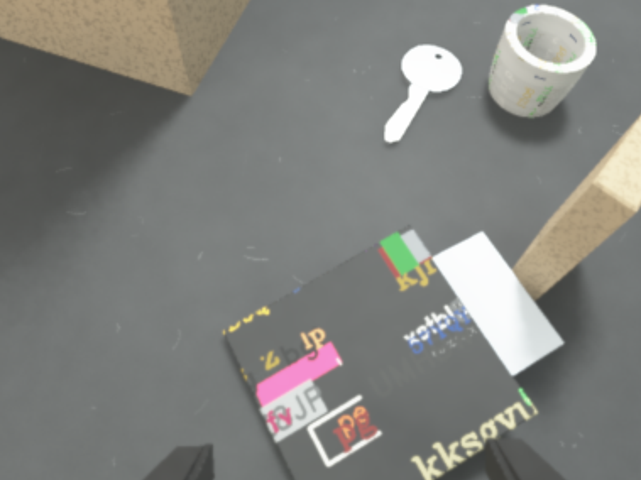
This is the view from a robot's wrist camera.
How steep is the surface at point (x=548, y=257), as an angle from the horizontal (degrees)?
90 deg
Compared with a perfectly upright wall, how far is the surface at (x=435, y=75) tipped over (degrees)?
90 deg
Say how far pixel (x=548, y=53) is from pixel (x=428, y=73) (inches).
2.1 in
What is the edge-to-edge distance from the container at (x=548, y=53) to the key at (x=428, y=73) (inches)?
0.5 in
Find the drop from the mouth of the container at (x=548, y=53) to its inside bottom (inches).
1.0 in
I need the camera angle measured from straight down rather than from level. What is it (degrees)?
27 deg
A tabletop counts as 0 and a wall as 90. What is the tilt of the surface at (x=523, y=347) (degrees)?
0 deg
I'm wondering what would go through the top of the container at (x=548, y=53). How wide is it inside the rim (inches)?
1.1 in
